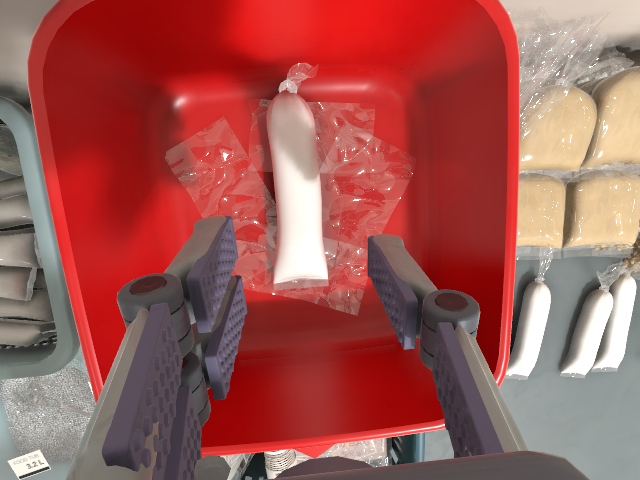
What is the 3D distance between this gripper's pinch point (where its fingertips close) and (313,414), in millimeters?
92

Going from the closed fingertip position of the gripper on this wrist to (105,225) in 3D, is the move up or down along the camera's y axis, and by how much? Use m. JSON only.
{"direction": "up", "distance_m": 0.022}

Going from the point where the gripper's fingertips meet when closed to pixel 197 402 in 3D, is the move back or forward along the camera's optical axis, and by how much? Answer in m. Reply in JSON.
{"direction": "back", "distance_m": 0.031}

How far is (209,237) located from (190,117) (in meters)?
0.119

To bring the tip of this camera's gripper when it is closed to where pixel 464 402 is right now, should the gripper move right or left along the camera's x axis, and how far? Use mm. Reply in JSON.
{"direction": "right", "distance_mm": 34}

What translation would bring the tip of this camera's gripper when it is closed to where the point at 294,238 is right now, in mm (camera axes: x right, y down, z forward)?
(-9, -16, 66)

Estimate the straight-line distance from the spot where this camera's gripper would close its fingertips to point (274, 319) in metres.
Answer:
0.109

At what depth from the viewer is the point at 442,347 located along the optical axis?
88 mm

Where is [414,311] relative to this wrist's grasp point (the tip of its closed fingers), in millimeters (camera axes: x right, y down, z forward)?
(32, 5, -28)

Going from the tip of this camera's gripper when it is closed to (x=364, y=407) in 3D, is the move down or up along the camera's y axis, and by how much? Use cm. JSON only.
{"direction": "down", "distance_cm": 7.2}

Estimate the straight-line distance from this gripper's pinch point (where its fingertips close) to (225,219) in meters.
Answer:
0.038

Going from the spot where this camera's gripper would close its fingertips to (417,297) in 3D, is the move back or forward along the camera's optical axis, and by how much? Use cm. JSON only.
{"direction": "back", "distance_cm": 2.3}

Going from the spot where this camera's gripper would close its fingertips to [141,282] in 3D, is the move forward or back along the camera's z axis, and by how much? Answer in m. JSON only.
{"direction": "back", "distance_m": 0.042}

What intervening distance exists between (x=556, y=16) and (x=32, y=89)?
1.034ft

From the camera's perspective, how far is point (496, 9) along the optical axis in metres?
0.142

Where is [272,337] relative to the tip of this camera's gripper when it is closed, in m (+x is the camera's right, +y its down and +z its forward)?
(-0.026, 0.047, 0.100)

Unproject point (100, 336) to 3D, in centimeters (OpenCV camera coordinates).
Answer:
(-9.9, 4.4, 16.2)

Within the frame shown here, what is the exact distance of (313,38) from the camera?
0.563 ft

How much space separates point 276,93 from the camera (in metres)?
0.205

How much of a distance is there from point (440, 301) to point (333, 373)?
130 mm
